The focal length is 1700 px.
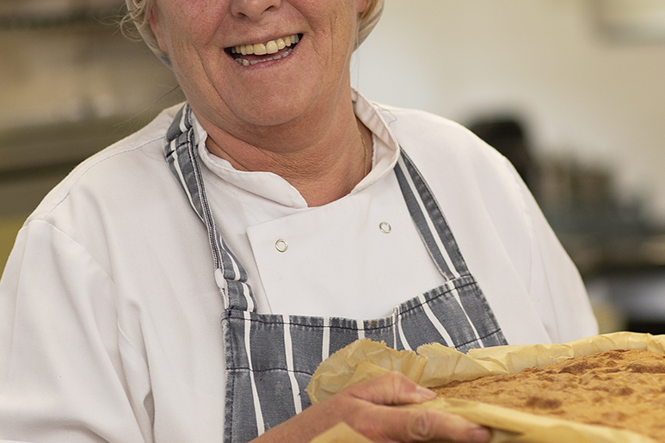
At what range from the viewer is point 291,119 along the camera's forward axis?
165 cm

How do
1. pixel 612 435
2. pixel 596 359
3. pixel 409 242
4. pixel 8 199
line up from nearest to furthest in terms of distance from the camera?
pixel 612 435, pixel 596 359, pixel 409 242, pixel 8 199

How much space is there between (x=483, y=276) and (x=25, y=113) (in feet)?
4.91

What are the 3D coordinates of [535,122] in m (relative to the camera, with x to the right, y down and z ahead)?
(0.82, -0.40, 6.96)

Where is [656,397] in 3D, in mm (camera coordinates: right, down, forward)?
(241, 131, 1295)

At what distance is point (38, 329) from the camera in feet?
5.10

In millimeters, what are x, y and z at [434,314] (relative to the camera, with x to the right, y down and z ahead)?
(100, 91, 1684)

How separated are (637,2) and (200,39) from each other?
4.38 metres

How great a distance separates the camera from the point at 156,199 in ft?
5.47

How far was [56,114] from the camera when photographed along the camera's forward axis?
3.07m

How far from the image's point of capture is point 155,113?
196 cm

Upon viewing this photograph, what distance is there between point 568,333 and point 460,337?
0.20 meters

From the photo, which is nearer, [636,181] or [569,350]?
[569,350]

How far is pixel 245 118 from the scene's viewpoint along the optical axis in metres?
1.65

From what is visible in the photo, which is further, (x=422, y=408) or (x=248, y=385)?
(x=248, y=385)

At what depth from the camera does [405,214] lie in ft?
5.72

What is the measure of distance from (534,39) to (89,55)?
157 inches

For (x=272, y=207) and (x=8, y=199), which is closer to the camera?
(x=272, y=207)

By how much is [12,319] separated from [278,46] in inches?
14.3

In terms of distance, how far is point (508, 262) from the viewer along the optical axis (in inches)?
69.4

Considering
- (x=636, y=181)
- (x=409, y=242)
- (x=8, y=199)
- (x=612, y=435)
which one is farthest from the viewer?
(x=636, y=181)

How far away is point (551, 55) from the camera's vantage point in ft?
22.7

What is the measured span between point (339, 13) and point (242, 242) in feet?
0.80
